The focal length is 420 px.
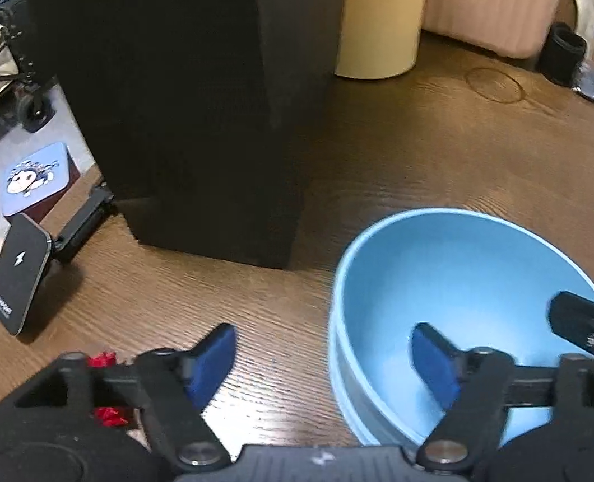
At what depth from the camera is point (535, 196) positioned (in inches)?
14.16

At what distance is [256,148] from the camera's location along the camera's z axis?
21.8cm

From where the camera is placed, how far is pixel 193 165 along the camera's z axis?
0.238 m

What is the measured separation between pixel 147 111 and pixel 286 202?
0.369 feet

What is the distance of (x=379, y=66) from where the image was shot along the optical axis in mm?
445

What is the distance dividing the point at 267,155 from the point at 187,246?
133mm

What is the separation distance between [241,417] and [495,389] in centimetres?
21.6

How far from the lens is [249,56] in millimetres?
170

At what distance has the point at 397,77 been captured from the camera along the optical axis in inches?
18.41

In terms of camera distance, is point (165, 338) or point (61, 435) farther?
point (165, 338)

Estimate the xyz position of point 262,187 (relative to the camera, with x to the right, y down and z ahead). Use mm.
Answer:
(-20, -31, 246)

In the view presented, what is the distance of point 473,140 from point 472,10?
20.8 centimetres

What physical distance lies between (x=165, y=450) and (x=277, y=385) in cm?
22.0

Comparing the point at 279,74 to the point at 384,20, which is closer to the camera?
the point at 279,74

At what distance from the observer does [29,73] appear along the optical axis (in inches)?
58.22

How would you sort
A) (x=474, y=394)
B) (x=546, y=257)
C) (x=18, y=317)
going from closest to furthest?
(x=474, y=394), (x=546, y=257), (x=18, y=317)

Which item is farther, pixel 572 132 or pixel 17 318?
pixel 572 132

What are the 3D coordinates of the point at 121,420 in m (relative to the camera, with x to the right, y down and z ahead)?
(-0.118, 0.119, 0.243)

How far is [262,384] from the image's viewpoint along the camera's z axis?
275 millimetres

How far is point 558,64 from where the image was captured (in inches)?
17.65

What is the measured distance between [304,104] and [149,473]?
0.855 ft

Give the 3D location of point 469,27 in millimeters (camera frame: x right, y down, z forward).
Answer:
(229, -288, 476)

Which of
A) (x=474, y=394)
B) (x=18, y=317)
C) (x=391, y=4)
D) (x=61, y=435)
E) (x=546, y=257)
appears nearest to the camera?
(x=61, y=435)
